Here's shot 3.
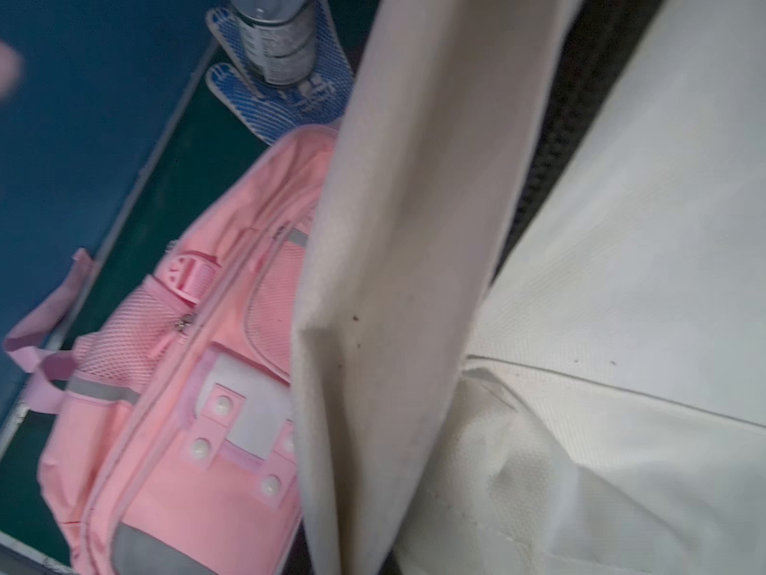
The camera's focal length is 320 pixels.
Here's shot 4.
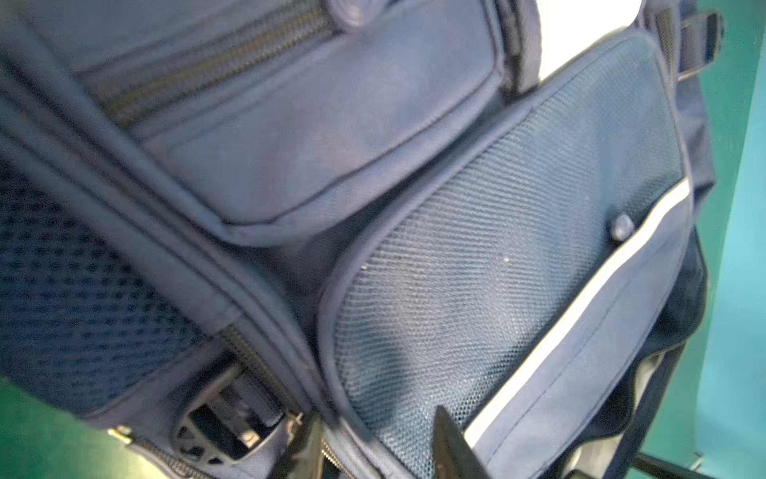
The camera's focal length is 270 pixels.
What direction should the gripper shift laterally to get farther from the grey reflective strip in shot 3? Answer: right
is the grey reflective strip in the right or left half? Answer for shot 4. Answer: right
